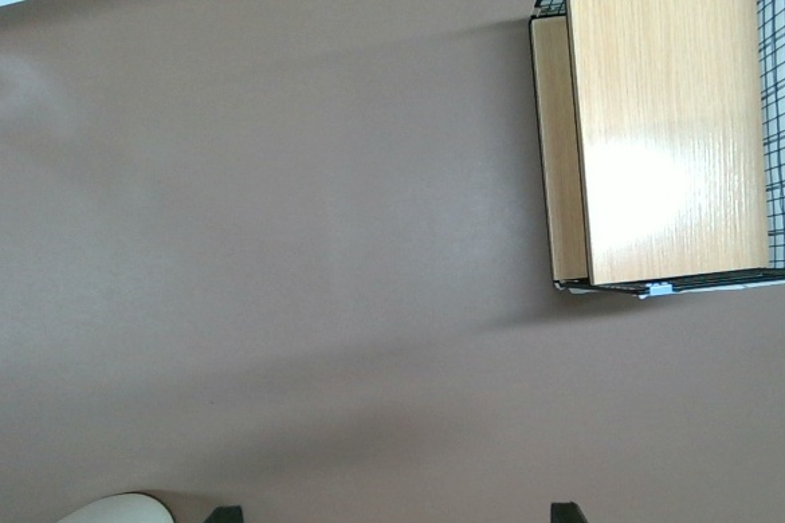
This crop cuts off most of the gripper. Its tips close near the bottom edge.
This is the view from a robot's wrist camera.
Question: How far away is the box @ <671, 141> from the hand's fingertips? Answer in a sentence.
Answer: The box @ <671, 141> sits 41.0 cm from the gripper's fingertips.

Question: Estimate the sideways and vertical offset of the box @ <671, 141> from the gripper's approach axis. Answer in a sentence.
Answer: The in-plane displacement from the gripper axis to the box @ <671, 141> amounts to 20.9 cm right and 17.0 cm up.

